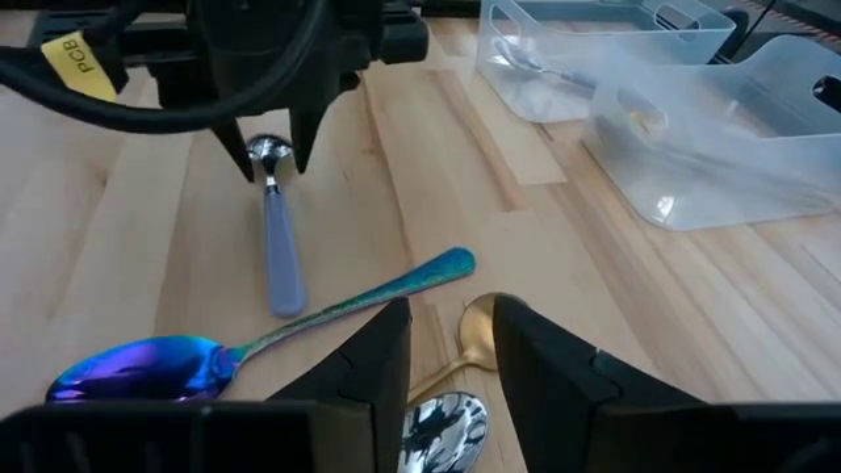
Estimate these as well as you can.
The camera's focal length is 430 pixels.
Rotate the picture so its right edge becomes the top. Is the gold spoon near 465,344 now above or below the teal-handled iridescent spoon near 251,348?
above
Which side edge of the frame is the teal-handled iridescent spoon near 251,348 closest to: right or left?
left
